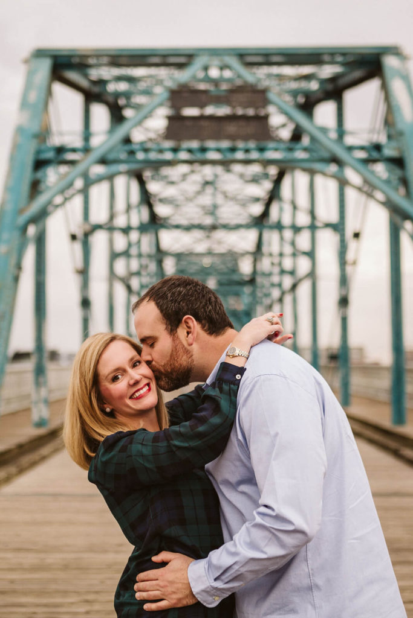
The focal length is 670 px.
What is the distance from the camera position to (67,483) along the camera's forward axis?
7090 mm

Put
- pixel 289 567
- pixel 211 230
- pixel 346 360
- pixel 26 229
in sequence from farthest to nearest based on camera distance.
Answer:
pixel 211 230, pixel 346 360, pixel 26 229, pixel 289 567

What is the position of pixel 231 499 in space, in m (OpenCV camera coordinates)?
(0.07, 0.52, 1.82)

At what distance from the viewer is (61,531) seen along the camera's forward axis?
5.22m

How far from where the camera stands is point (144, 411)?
2.27 meters

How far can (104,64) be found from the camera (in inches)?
364

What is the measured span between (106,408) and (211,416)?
584 millimetres

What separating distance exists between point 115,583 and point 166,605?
8.12ft

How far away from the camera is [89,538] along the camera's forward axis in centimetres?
504

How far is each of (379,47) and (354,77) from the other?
3.35 ft

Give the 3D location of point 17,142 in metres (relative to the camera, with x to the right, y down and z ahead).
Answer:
(-2.38, -2.10, 8.48)

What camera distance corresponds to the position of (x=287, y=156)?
9125mm

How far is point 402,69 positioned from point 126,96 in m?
4.00

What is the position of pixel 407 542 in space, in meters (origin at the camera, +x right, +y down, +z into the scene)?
(1.44, 1.67, 4.81)

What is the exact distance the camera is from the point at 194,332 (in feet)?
6.64

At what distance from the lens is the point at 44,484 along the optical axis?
7.05 m

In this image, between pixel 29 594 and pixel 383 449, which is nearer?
pixel 29 594

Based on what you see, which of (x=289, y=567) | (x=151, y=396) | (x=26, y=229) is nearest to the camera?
(x=289, y=567)

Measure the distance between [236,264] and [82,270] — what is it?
28939 millimetres

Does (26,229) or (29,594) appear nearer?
(29,594)

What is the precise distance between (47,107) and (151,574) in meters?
8.35

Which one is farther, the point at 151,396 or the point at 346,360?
the point at 346,360

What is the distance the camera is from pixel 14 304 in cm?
797
